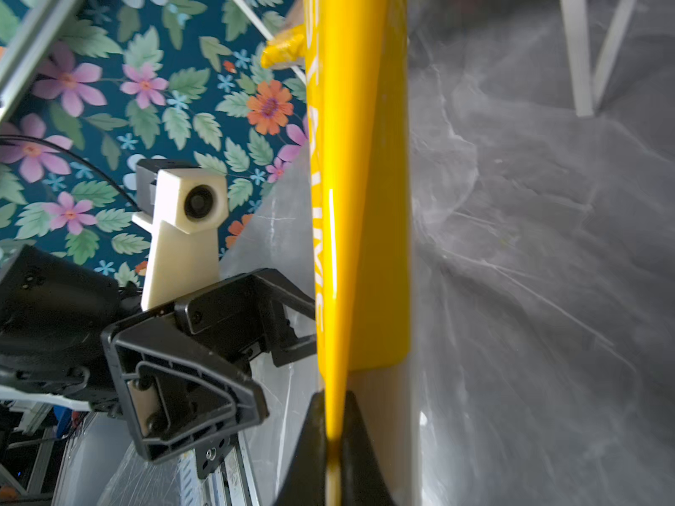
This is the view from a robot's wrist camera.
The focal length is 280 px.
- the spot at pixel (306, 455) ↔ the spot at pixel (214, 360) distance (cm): 8
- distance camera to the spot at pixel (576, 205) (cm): 23
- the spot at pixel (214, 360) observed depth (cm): 13
